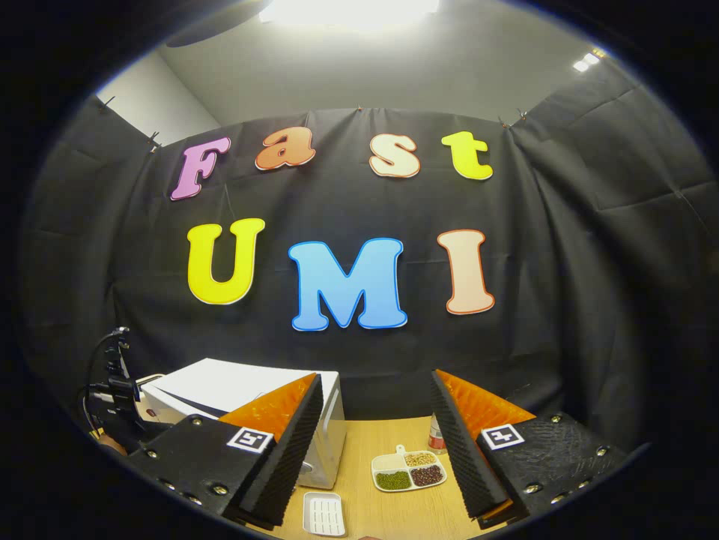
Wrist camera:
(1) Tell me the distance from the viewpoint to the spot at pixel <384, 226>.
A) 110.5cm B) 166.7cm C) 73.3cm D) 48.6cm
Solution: C)
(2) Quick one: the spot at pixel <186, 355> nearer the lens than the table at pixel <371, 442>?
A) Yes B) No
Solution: B)
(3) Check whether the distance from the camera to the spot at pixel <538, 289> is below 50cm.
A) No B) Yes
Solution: A)
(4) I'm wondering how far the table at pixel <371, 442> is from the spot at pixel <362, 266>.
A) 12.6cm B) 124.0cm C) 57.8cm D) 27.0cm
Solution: C)
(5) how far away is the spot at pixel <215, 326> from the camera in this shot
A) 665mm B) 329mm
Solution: A)
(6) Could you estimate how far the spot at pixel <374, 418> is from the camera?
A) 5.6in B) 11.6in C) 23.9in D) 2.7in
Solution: C)
